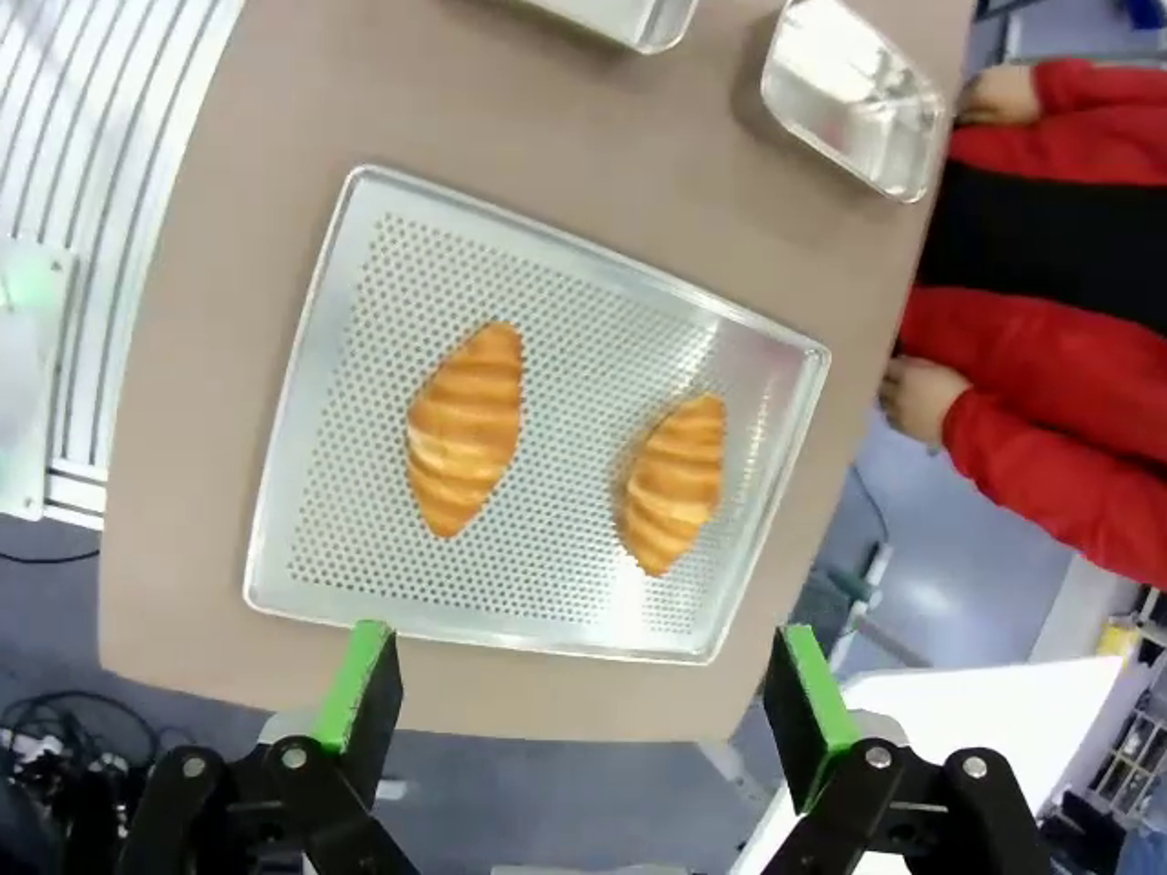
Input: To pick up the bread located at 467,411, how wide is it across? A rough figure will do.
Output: Roughly 71 mm.
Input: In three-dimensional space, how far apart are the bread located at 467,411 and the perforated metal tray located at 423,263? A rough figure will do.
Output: I get 103 mm.
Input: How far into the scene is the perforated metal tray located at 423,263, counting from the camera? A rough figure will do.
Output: It's roughly 411 mm from the lens.
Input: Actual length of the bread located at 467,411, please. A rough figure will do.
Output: around 126 mm
